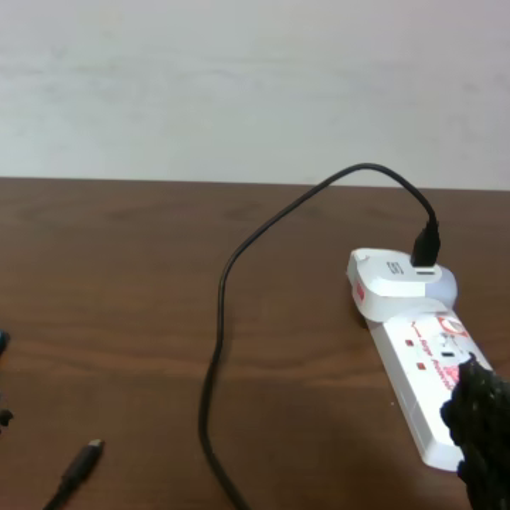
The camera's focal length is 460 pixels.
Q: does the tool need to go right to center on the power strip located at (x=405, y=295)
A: Yep
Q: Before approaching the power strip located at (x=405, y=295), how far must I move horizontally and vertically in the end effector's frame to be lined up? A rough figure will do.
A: Right 14 cm, down 9 cm
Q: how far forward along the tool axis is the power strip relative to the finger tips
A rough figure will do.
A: Roughly 21 cm
